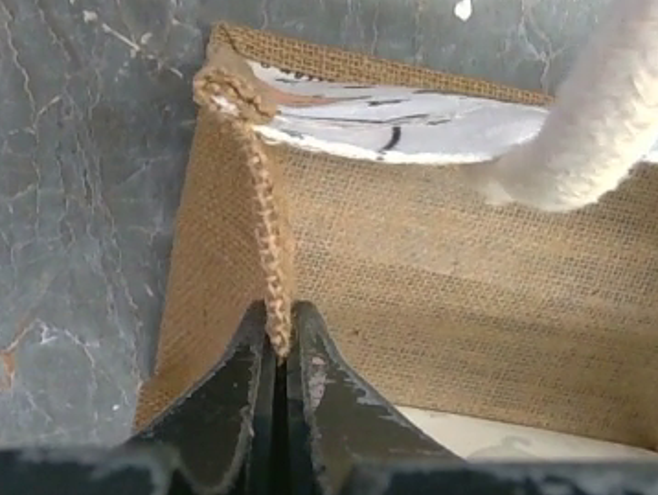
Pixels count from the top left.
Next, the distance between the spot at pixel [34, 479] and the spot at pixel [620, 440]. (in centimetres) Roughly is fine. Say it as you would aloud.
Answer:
thirty centimetres
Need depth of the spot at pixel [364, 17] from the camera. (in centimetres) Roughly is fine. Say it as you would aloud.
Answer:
twenty-five centimetres
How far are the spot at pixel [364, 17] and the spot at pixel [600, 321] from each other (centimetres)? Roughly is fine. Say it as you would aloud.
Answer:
fourteen centimetres
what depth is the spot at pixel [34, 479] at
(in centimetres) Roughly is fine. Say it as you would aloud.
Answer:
three centimetres
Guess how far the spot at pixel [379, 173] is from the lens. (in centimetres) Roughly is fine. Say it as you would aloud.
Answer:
twenty-five centimetres
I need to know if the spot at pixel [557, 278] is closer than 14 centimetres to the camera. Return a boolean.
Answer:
false
